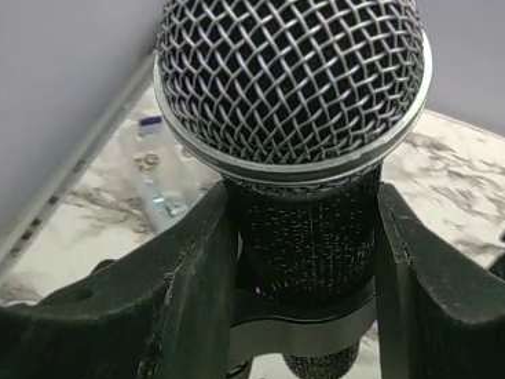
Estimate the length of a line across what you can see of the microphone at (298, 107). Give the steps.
Physical span ≈ 4.6 cm
Endpoints: (202, 161), (425, 37)
Apparent span = √((425 − 202)² + (161 − 37)²) = 255 px
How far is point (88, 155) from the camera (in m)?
0.616
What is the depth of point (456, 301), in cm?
7.1
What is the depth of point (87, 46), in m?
0.606
